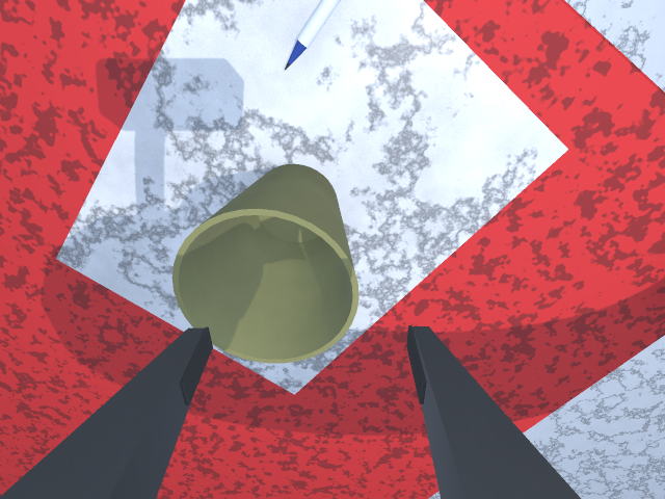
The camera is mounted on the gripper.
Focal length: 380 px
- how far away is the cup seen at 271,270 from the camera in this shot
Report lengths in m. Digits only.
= 0.266
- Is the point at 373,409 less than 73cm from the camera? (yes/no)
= yes
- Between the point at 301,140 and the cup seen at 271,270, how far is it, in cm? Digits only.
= 9.2
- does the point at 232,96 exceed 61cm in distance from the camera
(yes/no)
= no
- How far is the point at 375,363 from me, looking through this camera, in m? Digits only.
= 0.362
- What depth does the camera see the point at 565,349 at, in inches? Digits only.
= 13.5
